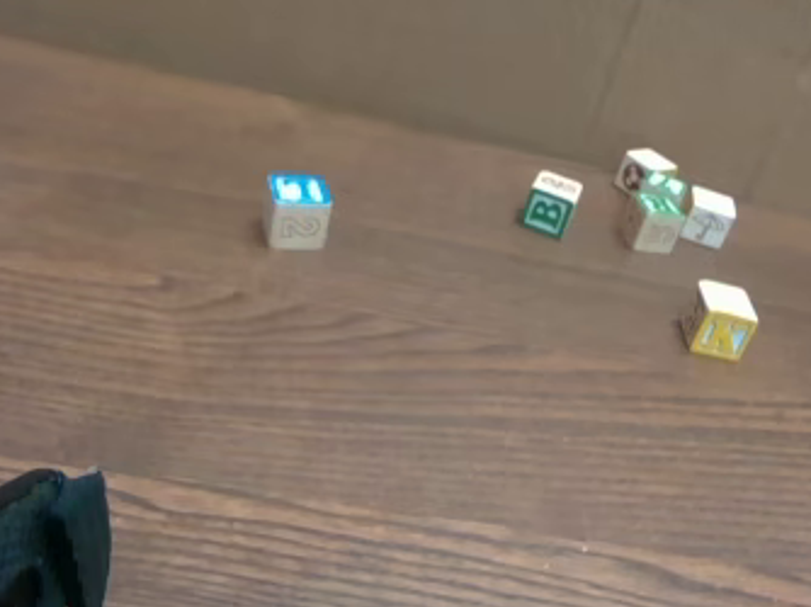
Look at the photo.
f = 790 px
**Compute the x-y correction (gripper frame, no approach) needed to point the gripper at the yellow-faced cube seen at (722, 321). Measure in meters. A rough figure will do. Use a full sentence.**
The sideways and vertical offset from the gripper's axis to the yellow-faced cube seen at (722, 321) is 0.14 m to the right and 0.16 m down.

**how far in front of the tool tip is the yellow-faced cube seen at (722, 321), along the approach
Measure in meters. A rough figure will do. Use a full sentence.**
In the pointing direction, the distance still to close between the jaws and the yellow-faced cube seen at (722, 321) is 0.30 m.

